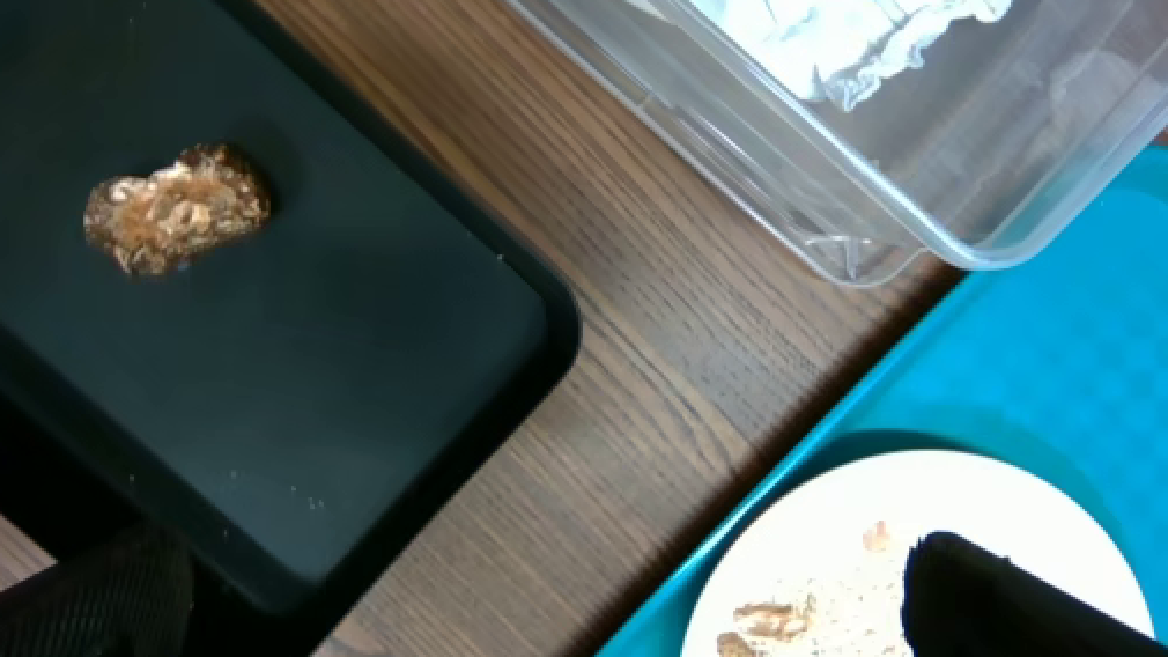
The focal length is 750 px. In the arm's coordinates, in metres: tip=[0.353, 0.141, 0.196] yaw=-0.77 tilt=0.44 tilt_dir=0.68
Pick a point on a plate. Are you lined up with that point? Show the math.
Plate: pixel (817, 558)
Where the gripper would land: (515, 372)
Gap right in the image ≈ 0.121 m
Gap up in the image ≈ -0.073 m
Image right, in the arm's axes = (cos(yaw), sin(yaw)) = (cos(-0.77), sin(-0.77)) = (0.718, -0.696)
Image up, in the arm's axes = (-sin(yaw), cos(yaw)) = (0.696, 0.718)
Move = gap right · image right + gap up · image up = 0.121 · (0.718, -0.696) + (-0.073) · (0.696, 0.718) = (0.036, -0.137) m
New position = tip + move = (0.353, 0.141) + (0.036, -0.137) = (0.389, 0.004) m
Length of the move = √(0.036² + (-0.137)²) = 0.142 m
Lined up (within 0.02 m)? 0.142 ≥ 0.02, so no
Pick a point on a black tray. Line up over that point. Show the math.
Black tray: pixel (262, 399)
Where the gripper would land: (515, 372)
Gap right in the image ≈ -0.098 m
Gap up in the image ≈ -0.012 m
Image right, in the arm's axes = (cos(yaw), sin(yaw)) = (cos(-0.77), sin(-0.77)) = (0.718, -0.696)
Image up, in the arm's axes = (-sin(yaw), cos(yaw)) = (0.696, 0.718)
Move = gap right · image right + gap up · image up = -0.098 · (0.718, -0.696) + (-0.012) · (0.696, 0.718) = (-0.079, 0.060) m
New position = tip + move = (0.353, 0.141) + (-0.079, 0.060) = (0.274, 0.201) m
Length of the move = √((-0.079)² + 0.060²) = 0.099 m
Lined up before moving (within 0.02 m)? 0.099 ≥ 0.02, so no
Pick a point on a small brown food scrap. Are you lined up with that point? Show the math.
Small brown food scrap: pixel (165, 216)
Where the gripper would land: (515, 372)
Gap right in the image ≈ -0.125 m
Gap up in the image ≈ 0.057 m
Image right, in the arm's axes = (cos(yaw), sin(yaw)) = (cos(-0.77), sin(-0.77)) = (0.718, -0.696)
Image up, in the arm's axes = (-sin(yaw), cos(yaw)) = (0.696, 0.718)
Move = gap right · image right + gap up · image up = -0.125 · (0.718, -0.696) + 0.057 · (0.696, 0.718) = (-0.050, 0.128) m
New position = tip + move = (0.353, 0.141) + (-0.050, 0.128) = (0.303, 0.269) m
Length of the move = √((-0.050)² + 0.128²) = 0.137 m
Lined up (within 0.02 m)? 0.137 ≥ 0.02, so no
